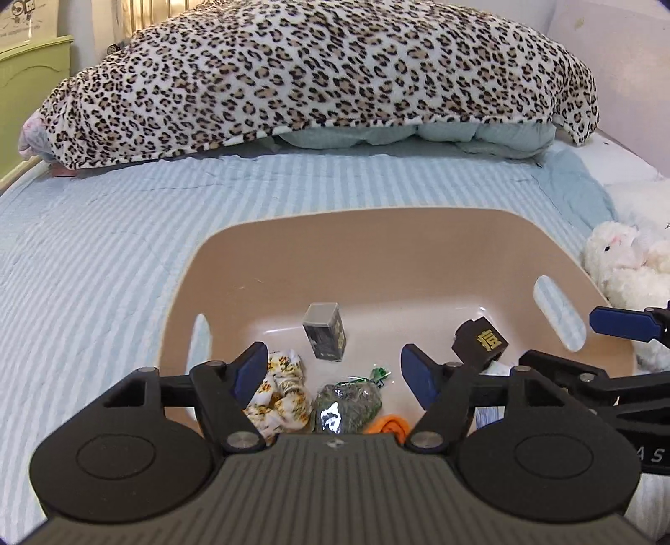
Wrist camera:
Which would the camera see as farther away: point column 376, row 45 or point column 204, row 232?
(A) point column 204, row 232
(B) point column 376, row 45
B

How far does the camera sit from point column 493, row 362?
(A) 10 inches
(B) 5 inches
A

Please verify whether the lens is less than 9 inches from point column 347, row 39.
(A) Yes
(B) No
B

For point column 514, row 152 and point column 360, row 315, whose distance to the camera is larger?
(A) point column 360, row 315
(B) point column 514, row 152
B

